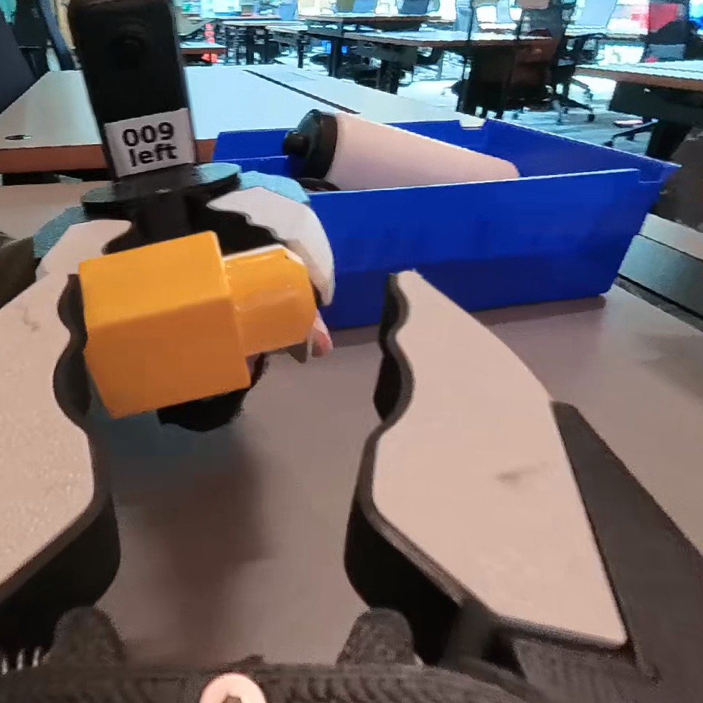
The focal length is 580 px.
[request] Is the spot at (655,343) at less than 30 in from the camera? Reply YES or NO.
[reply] YES
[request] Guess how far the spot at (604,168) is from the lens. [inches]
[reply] Roughly 19.4 in.
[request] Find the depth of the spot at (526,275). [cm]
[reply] Looks like 44.9 cm.
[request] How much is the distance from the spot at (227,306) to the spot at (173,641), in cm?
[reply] I get 14.0 cm.
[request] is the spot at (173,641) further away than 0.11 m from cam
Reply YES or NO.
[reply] YES
